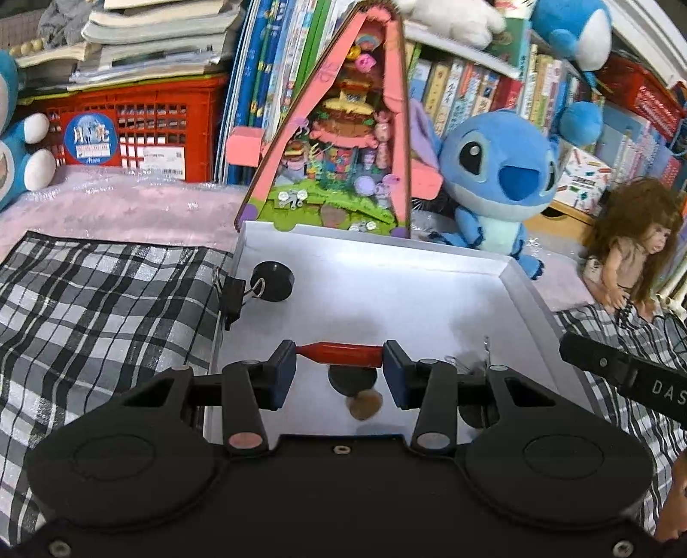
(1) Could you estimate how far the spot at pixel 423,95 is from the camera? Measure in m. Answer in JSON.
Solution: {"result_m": 0.384}
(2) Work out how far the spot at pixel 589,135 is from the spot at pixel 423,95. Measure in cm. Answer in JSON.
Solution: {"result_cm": 27.3}
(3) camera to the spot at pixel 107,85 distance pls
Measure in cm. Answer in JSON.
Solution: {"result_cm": 25.3}
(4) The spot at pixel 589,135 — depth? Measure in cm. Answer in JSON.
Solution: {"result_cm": 35.0}
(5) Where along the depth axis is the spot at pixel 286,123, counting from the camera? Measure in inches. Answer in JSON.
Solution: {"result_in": 9.9}
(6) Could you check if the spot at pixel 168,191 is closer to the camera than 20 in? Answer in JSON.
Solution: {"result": true}
